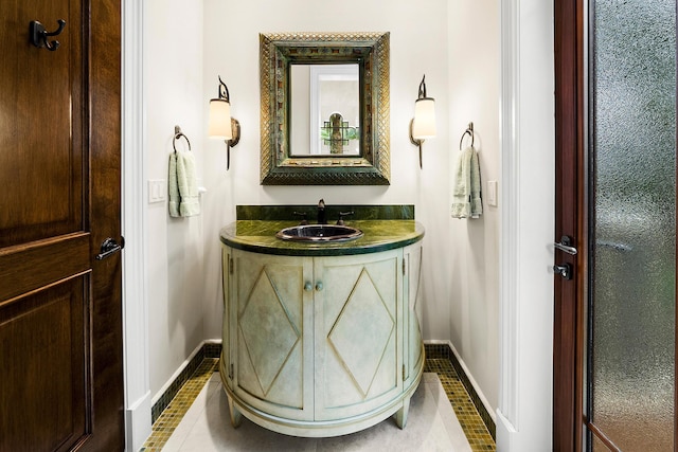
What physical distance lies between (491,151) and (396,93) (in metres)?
0.84

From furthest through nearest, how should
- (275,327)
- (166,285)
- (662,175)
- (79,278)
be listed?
(166,285), (275,327), (79,278), (662,175)

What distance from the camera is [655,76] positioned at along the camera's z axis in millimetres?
877

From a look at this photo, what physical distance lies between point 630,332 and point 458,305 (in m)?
1.15

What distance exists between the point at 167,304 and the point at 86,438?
27.1 inches

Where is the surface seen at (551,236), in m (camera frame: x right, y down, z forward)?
(0.80, 0.04, 1.29)

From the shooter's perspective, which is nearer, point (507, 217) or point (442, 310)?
point (507, 217)

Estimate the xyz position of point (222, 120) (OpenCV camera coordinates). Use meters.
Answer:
(-0.67, -0.62, 1.99)

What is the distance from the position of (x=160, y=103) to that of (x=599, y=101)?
1.81 metres

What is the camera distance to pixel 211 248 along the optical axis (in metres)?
2.24

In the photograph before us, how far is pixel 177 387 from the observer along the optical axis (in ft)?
6.12

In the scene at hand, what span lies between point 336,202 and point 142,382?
4.55 ft

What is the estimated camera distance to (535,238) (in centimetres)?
129

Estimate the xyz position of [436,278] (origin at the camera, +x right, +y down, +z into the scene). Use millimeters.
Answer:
(638, 345, 2229)

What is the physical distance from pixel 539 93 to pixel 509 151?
0.76ft

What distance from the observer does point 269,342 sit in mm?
1418

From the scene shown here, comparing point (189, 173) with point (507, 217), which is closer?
point (507, 217)

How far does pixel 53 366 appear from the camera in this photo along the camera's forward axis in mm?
1072

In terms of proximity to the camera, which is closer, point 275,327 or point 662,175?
point 662,175

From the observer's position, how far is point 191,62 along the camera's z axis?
6.58ft

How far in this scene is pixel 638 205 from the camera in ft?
3.07

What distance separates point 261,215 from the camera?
221cm

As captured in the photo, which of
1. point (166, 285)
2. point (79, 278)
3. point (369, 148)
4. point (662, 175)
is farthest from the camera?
point (369, 148)
